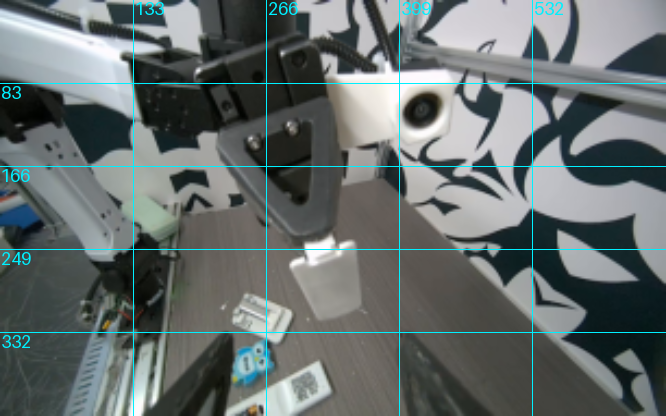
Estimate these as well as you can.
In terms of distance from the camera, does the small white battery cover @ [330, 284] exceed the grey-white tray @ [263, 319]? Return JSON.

{"answer": false}

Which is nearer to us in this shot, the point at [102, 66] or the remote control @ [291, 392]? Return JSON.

{"answer": "point at [102, 66]"}

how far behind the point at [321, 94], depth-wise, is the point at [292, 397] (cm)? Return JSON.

{"answer_cm": 23.3}

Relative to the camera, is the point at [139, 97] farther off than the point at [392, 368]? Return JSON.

{"answer": false}

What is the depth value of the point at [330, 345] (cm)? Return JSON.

{"answer_cm": 44.1}

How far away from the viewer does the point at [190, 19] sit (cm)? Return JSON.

{"answer_cm": 52.7}

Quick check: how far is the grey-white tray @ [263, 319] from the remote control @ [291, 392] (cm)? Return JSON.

{"answer_cm": 12.8}

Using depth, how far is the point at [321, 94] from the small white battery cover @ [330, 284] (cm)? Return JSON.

{"answer_cm": 9.6}

